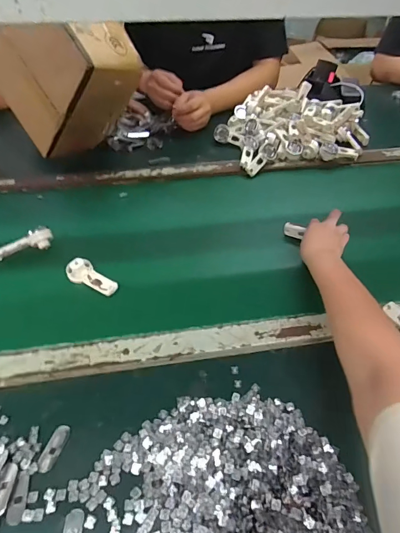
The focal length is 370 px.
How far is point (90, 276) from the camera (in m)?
0.60
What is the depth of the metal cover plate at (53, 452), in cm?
44.4
